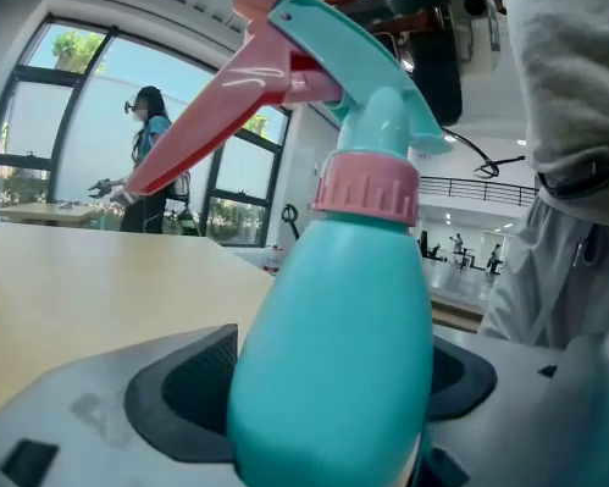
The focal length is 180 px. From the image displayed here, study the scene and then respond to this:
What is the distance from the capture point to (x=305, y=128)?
2.421 metres

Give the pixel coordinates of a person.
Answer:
(142,142)

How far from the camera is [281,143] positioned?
2.503 meters

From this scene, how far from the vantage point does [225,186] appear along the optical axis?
84.21 inches

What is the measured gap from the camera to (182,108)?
1514 mm

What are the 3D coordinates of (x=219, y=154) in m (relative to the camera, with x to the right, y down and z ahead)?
(-1.021, -1.039, 1.961)

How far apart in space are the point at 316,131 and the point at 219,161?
1.546 meters

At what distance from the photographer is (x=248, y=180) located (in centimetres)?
233.1

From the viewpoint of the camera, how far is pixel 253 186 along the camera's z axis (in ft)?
7.914

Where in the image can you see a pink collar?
(366,188)

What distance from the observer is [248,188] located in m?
2.370

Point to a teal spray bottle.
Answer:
(339, 376)

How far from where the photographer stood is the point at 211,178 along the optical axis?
1.990 m

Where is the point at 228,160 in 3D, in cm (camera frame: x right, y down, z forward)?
(-93.7, -100.5, 207.2)
